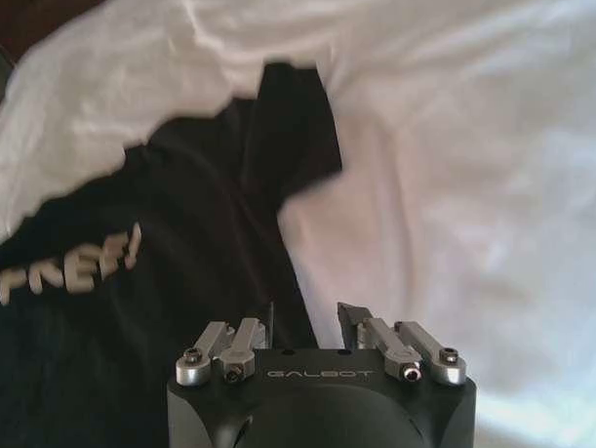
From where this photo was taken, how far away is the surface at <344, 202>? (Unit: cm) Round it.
I'd say 31 cm.

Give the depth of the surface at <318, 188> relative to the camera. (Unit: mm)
It's about 334 mm away.

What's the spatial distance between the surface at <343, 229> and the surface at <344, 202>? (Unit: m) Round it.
Somewhere around 0.03 m.

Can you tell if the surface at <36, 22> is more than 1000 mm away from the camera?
yes

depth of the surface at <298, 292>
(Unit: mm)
287 mm.

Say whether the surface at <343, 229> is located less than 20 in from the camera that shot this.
yes

